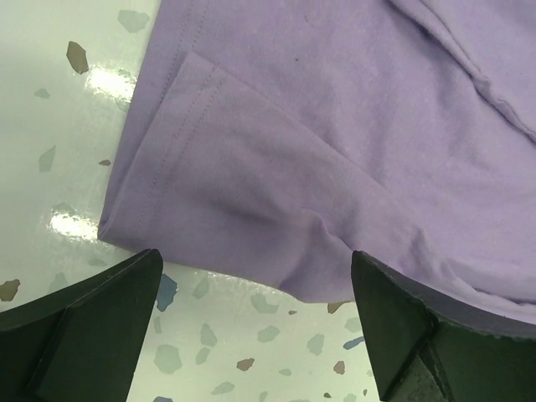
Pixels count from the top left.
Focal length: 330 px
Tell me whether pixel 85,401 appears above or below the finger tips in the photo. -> below
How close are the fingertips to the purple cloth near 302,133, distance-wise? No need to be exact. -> 0.08 m
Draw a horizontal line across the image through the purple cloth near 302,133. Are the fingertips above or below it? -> below
